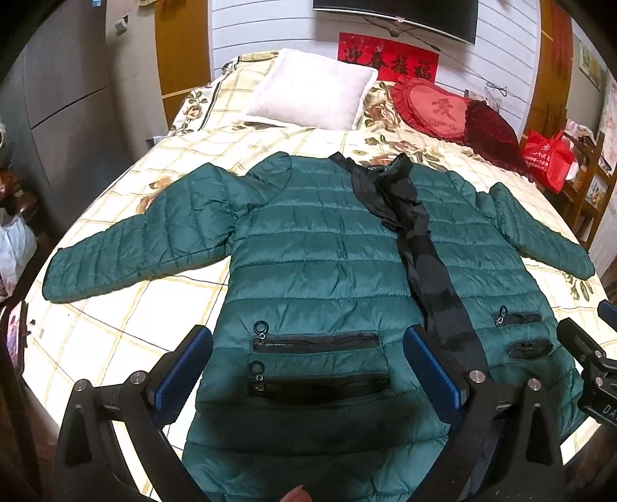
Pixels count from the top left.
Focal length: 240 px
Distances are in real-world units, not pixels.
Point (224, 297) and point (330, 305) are 12.1 centimetres apart.
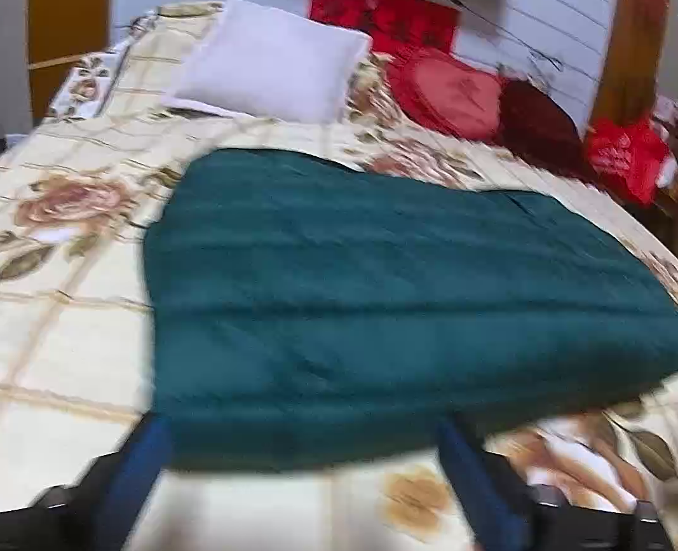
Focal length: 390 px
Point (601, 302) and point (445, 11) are 118.3 centimetres apart.
